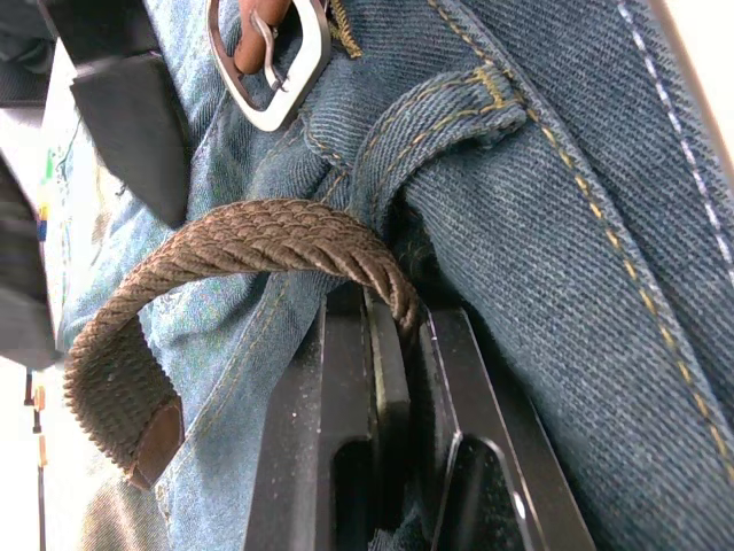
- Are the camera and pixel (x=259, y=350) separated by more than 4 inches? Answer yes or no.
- yes
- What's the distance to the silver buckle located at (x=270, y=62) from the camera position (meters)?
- The z-distance from the camera to the silver buckle located at (x=270, y=62) is 0.117 meters.
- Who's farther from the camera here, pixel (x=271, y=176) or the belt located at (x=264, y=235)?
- From the camera's viewpoint, the farther of pixel (x=271, y=176) and the belt located at (x=264, y=235) is pixel (x=271, y=176).
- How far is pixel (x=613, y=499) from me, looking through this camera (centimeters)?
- From where the picture was taken, pixel (x=613, y=499) is about 6.1 centimeters away.
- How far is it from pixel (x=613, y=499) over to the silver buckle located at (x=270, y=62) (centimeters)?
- Measured in 3D, the distance from pixel (x=613, y=499) to the silver buckle located at (x=270, y=62) is 11.8 centimeters.
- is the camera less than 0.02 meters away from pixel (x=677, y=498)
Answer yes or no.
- no
